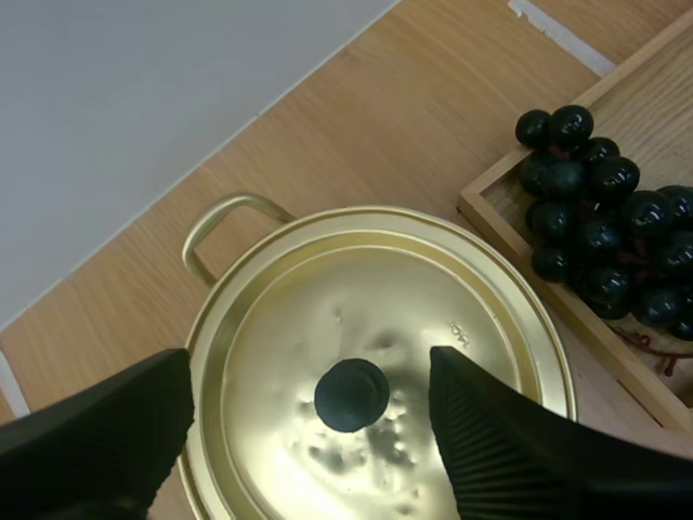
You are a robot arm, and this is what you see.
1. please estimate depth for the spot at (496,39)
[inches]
11.3
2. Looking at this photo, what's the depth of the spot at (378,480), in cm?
17.1
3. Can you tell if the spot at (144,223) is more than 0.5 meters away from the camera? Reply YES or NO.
NO
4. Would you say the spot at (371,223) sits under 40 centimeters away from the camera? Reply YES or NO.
YES
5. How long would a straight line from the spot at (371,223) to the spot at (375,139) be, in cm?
11.3
